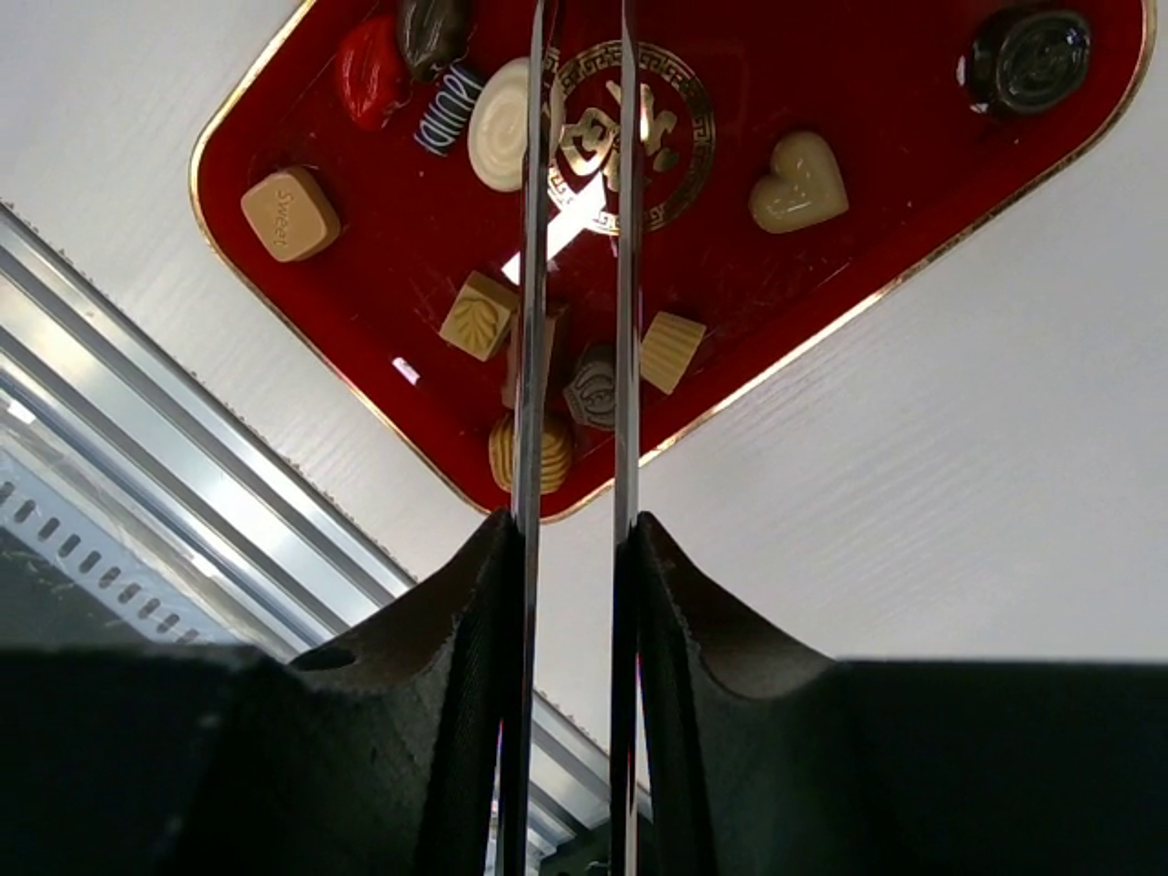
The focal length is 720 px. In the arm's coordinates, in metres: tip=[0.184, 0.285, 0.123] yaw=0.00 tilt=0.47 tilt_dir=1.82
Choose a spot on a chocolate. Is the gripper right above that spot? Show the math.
Chocolate: pixel (448, 114)
Going straight down, the gripper lands at: (613, 380)
Gap right in the picture ≈ -0.051 m
Gap up in the picture ≈ 0.079 m
Picture right, in the arm's axes = (cos(yaw), sin(yaw)) = (cos(0.00), sin(0.00)) = (1.000, 0.000)
Picture up, in the arm's axes = (-sin(yaw), cos(yaw)) = (0.000, 1.000)
Move = gap right × picture right + gap up × picture up = -0.051 × (1.000, 0.000) + 0.079 × (0.000, 1.000) = (-0.051, 0.079) m
Target = tip + move = (0.184, 0.285) + (-0.051, 0.079) = (0.133, 0.364) m
Distance to move = √((-0.051)² + 0.079²) = 0.094 m
Lined up (within 0.02 m)? 0.094 ≥ 0.02, so no
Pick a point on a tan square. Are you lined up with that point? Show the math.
Tan square: pixel (289, 214)
Going straight down, the gripper lands at: (613, 380)
Gap right in the picture ≈ -0.105 m
Gap up in the picture ≈ 0.049 m
Picture right, in the arm's axes = (cos(yaw), sin(yaw)) = (cos(0.00), sin(0.00)) = (1.000, 0.000)
Picture up, in the arm's axes = (-sin(yaw), cos(yaw)) = (0.000, 1.000)
Move = gap right × picture right + gap up × picture up = -0.105 × (1.000, 0.000) + 0.049 × (0.000, 1.000) = (-0.105, 0.049) m
Target = tip + move = (0.184, 0.285) + (-0.105, 0.049) = (0.079, 0.334) m
Distance to move = √((-0.105)² + 0.049²) = 0.116 m
Lined up (within 0.02 m)? 0.116 ≥ 0.02, so no
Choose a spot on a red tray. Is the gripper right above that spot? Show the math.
Red tray: pixel (862, 73)
Going straight down, the gripper lands at: (613, 380)
Gap right in the picture ≈ 0.067 m
Gap up in the picture ≈ 0.090 m
Picture right, in the arm's axes = (cos(yaw), sin(yaw)) = (cos(0.00), sin(0.00)) = (1.000, 0.000)
Picture up, in the arm's axes = (-sin(yaw), cos(yaw)) = (0.000, 1.000)
Move = gap right × picture right + gap up × picture up = 0.067 × (1.000, 0.000) + 0.090 × (0.000, 1.000) = (0.067, 0.090) m
Target = tip + move = (0.184, 0.285) + (0.067, 0.090) = (0.251, 0.375) m
Distance to move = √(0.067² + 0.090²) = 0.112 m
Lined up (within 0.02 m)? 0.112 ≥ 0.02, so no
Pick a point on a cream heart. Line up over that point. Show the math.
Cream heart: pixel (800, 196)
Going straight down, the gripper lands at: (613, 380)
Gap right in the picture ≈ 0.053 m
Gap up in the picture ≈ 0.058 m
Picture right, in the arm's axes = (cos(yaw), sin(yaw)) = (cos(0.00), sin(0.00)) = (1.000, 0.000)
Picture up, in the arm's axes = (-sin(yaw), cos(yaw)) = (0.000, 1.000)
Move = gap right × picture right + gap up × picture up = 0.053 × (1.000, 0.000) + 0.058 × (0.000, 1.000) = (0.053, 0.058) m
Target = tip + move = (0.184, 0.285) + (0.053, 0.058) = (0.237, 0.343) m
Distance to move = √(0.053² + 0.058²) = 0.079 m
Lined up already (within 0.02 m)? 0.079 ≥ 0.02, so no
